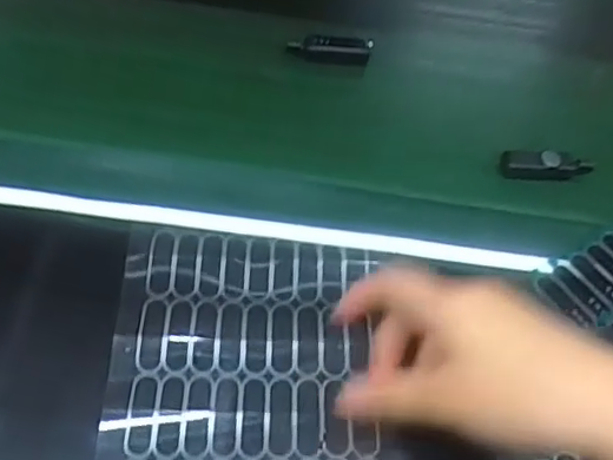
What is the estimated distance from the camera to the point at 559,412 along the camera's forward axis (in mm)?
238

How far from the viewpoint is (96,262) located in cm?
36.1

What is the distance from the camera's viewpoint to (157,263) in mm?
365

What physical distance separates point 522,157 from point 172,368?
0.25 meters

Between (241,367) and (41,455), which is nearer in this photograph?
(41,455)

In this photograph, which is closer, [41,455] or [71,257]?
[41,455]

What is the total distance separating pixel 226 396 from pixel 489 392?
13.3 cm

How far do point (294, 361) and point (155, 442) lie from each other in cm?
7.7

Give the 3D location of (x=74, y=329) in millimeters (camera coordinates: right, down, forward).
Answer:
(-117, 50, 341)

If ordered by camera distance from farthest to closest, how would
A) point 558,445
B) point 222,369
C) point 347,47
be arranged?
point 347,47
point 222,369
point 558,445

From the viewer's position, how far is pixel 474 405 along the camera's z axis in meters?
0.26

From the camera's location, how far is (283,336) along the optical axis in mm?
350

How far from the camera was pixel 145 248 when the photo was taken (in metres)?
0.37

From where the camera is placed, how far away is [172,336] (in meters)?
0.34

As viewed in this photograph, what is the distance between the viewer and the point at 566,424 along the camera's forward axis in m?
0.24

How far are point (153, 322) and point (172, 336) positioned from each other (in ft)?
0.04

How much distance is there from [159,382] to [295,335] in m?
0.07

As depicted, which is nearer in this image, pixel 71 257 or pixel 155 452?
pixel 155 452

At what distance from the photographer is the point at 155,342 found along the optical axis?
1.124 ft

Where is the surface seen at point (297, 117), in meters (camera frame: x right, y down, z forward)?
(-0.017, -0.211, 1.276)

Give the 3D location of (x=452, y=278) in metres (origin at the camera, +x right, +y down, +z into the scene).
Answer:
(0.062, 0.021, 0.290)

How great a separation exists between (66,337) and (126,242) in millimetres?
61

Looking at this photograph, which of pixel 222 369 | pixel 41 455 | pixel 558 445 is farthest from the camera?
pixel 222 369
